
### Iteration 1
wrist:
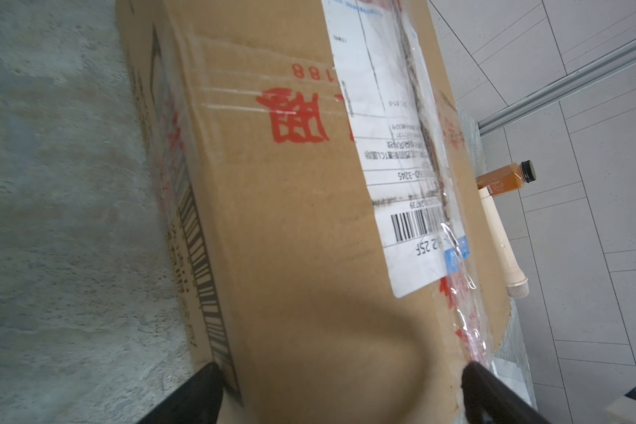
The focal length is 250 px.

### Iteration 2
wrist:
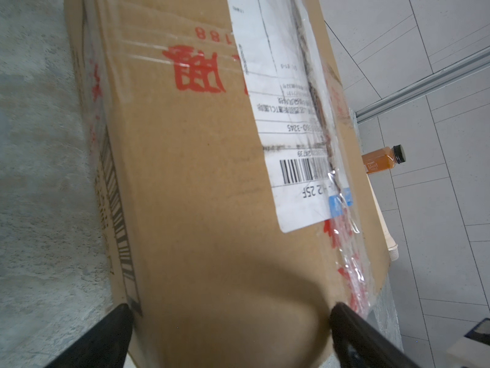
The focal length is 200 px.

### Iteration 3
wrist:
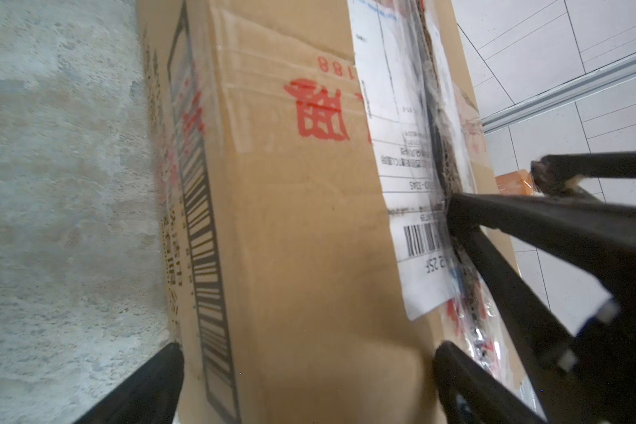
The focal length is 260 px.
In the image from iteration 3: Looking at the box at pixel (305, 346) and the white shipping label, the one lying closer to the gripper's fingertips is the box.
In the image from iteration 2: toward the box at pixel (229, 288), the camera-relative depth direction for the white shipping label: closer
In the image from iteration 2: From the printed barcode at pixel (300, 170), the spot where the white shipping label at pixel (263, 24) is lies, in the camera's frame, 2 centimeters left, 7 centimeters up and 1 centimeter forward.
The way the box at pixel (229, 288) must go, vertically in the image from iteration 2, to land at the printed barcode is up.
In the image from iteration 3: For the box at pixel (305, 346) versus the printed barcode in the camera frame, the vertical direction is down.
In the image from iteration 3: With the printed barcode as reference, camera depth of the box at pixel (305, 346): closer.
